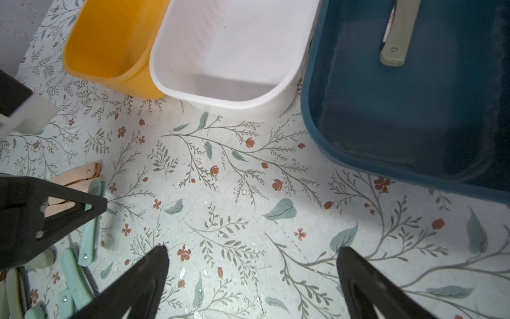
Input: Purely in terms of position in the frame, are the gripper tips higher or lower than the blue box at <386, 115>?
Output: In the frame, the gripper tips appear lower than the blue box at <386, 115>.
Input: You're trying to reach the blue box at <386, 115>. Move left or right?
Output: Right, no doubt.
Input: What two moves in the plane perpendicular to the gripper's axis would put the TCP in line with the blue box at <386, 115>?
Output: It's 12.9 centimeters right and 4.3 centimeters up in the gripper's frame.
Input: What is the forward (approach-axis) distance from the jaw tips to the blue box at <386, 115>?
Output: Something like 11.0 centimeters.
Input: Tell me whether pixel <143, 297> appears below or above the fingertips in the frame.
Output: In the frame, pixel <143, 297> is below the fingertips.
